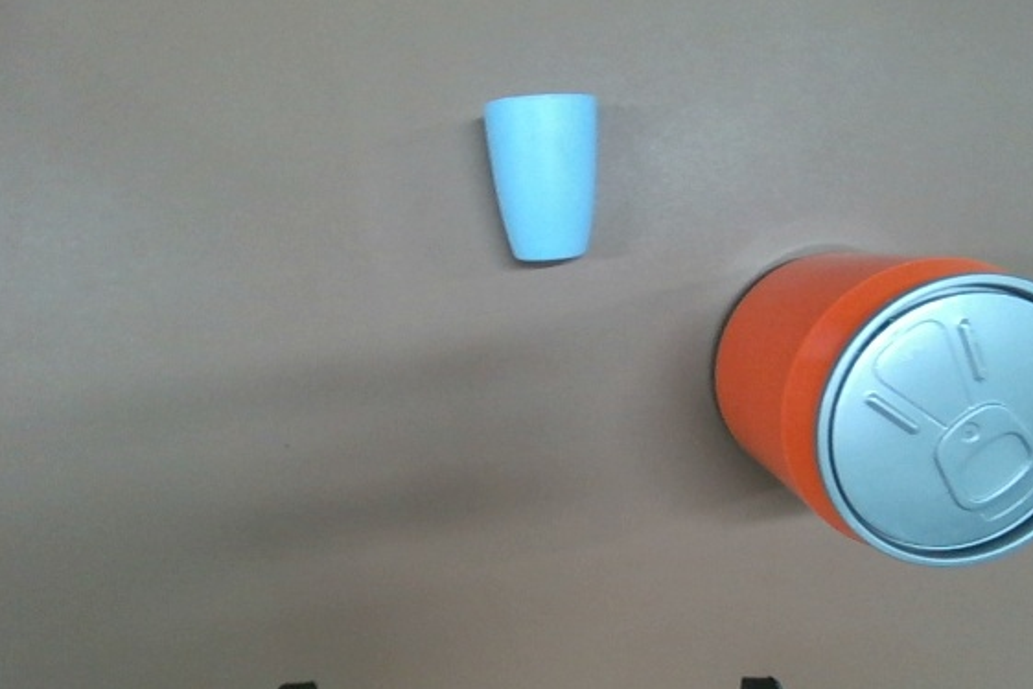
[request] Between the claim that the grey lid is further left than the cup and the claim that the cup is further left than the grey lid, which is mistaken, the first claim or the second claim?
[reply] The first claim.
[request] Assuming grippers parked at each side edge of the image and the closer one picks things up, will the left gripper pick up the grey lid?
[reply] No.
